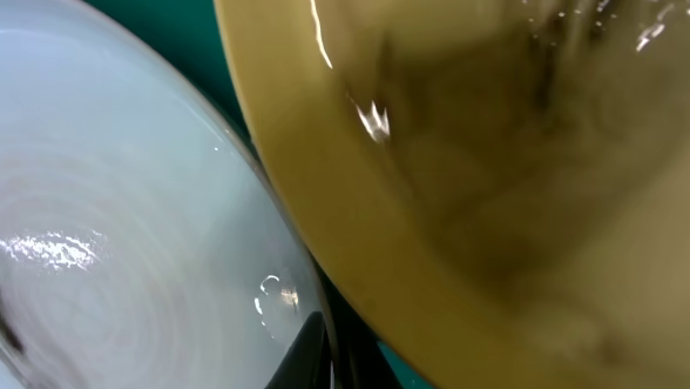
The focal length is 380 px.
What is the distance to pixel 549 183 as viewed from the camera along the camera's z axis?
0.082 meters

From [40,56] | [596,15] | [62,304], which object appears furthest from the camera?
[62,304]

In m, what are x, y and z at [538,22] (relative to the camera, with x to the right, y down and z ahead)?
(0.038, -0.034, 0.075)

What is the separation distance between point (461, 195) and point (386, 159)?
19 millimetres

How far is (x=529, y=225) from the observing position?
8.6cm

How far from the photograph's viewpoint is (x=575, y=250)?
85 millimetres

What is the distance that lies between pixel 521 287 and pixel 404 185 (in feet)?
0.120

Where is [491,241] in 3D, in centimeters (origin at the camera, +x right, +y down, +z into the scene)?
(3.4, 1.1, 8.9)

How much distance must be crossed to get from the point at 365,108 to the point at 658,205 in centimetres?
6.5

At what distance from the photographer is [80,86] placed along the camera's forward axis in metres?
0.096

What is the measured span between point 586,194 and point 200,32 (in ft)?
0.308

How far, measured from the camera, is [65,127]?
10.0 centimetres

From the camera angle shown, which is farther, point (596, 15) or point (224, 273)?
point (224, 273)

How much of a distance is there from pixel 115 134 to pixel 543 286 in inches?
4.44

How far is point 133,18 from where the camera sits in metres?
0.090

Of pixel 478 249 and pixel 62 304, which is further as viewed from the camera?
pixel 62 304

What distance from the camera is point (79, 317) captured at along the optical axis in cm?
11.8

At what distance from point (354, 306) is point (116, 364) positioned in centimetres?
8.6

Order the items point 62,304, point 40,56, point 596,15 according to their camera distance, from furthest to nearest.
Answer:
point 62,304
point 40,56
point 596,15

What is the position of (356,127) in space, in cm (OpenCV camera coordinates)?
(0.3, -1.5, 8.7)

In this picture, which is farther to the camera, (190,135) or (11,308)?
(11,308)

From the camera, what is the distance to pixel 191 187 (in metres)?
0.098

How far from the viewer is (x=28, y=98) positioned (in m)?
0.100
